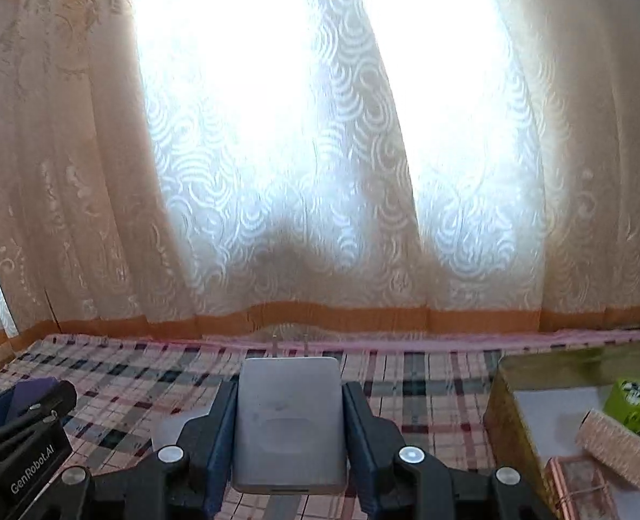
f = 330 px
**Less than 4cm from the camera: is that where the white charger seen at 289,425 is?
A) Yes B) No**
B) No

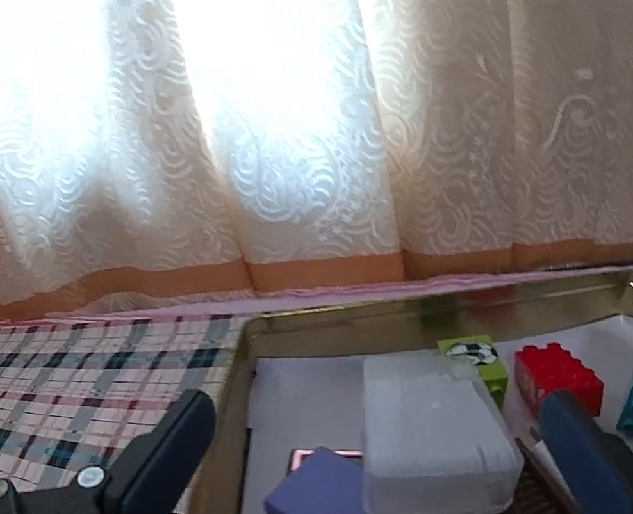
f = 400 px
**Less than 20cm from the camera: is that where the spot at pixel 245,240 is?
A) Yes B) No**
B) No

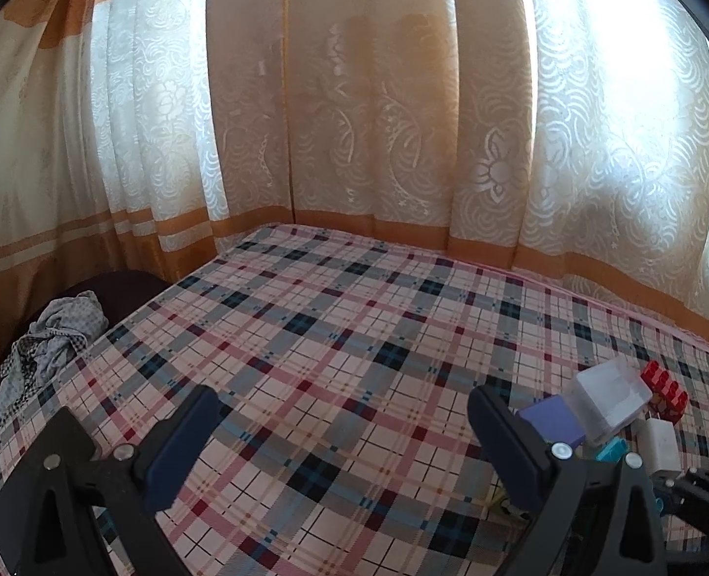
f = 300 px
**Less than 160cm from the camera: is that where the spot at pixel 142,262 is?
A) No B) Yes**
B) Yes

